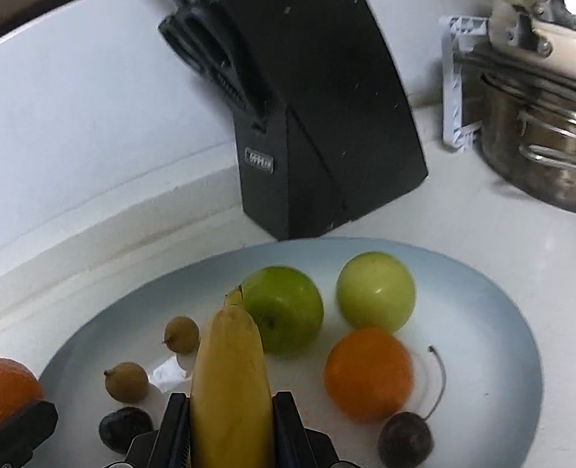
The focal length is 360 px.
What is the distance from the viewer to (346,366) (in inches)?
6.22

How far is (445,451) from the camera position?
5.64 inches

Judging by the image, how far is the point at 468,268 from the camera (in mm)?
215

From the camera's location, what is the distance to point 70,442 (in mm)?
163

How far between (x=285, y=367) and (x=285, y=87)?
0.575ft

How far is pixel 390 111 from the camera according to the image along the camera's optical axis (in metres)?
0.28

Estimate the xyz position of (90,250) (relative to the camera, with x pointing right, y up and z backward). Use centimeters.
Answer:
(-19.2, -1.0, -31.7)

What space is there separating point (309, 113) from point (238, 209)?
150 millimetres

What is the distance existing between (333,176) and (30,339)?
0.30 metres

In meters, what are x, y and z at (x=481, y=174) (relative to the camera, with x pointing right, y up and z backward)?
(0.221, 0.076, -0.369)

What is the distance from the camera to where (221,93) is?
0.861 feet

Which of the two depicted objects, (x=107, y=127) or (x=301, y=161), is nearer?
(x=301, y=161)

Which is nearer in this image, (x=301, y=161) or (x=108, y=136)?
(x=301, y=161)

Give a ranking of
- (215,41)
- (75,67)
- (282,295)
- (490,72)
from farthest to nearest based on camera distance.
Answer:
(490,72) > (75,67) > (215,41) > (282,295)

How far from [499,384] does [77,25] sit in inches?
15.39

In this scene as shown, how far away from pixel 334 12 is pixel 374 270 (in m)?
0.17

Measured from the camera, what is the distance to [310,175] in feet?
0.89

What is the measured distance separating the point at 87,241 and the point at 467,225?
35.2 cm

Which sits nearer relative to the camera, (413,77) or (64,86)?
(64,86)

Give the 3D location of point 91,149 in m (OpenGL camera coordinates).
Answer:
(-0.172, 0.085, -0.289)

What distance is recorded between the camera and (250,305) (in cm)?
18.7

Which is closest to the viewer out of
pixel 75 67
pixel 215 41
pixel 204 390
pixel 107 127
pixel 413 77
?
pixel 204 390

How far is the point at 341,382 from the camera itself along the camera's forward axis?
15.6cm
